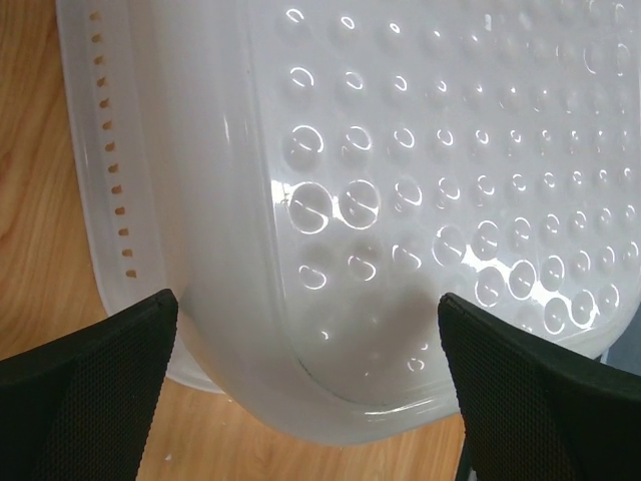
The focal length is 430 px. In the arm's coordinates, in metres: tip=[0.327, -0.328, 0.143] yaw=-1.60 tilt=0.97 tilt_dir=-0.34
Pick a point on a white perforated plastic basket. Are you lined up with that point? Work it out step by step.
White perforated plastic basket: at (355, 157)
Where the gripper would land if lowered vertically: (306, 298)
Offset right in the picture ≈ 0.009 m
Offset up in the picture ≈ 0.046 m
Picture right, in the arm's axes = (cos(yaw), sin(yaw)) = (cos(-1.60), sin(-1.60)) = (-0.029, -1.000)
Picture up, in the arm's axes = (-sin(yaw), cos(yaw)) = (1.000, -0.029)
Move = offset right · picture right + offset up · picture up = 0.009 · (-0.029, -1.000) + 0.046 · (1.000, -0.029) = (0.046, -0.010) m
Target = tip + move = (0.327, -0.328) + (0.046, -0.010) = (0.373, -0.338) m
Distance to move = √(0.046² + (-0.010)²) = 0.047 m
Lined up (within 0.02 m)? 0.047 ≥ 0.02, so no
